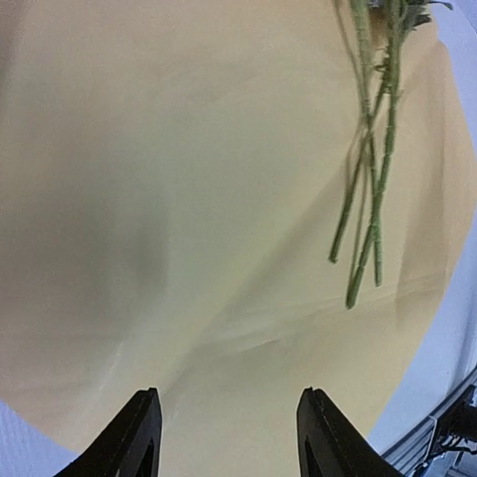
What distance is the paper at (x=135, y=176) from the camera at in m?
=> Roughly 0.152 m.
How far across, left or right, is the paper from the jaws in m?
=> Maybe 0.047 m to the left.
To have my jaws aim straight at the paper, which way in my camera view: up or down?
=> Up, toward the paper.
